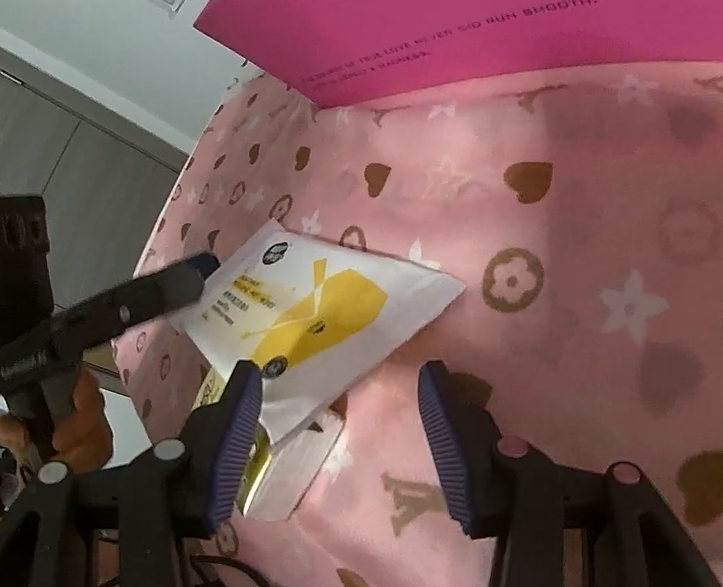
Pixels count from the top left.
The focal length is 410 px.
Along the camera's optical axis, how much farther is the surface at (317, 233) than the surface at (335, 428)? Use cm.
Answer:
5.8 centimeters.
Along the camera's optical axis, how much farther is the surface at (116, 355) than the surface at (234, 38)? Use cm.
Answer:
20.4 centimeters.
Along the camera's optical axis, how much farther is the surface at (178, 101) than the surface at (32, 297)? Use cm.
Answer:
81.2 centimeters.
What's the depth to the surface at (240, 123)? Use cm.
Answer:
35.7 centimeters.
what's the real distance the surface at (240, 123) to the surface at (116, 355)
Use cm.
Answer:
28.3 centimeters.
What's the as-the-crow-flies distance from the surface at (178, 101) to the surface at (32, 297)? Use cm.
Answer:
104.2 centimeters.
